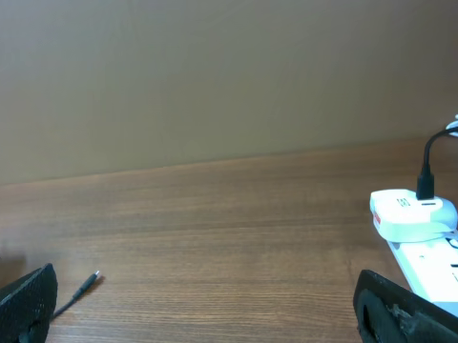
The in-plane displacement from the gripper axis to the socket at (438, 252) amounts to 214 mm right and 116 mm down.
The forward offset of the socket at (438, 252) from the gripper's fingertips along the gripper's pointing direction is 156 mm.
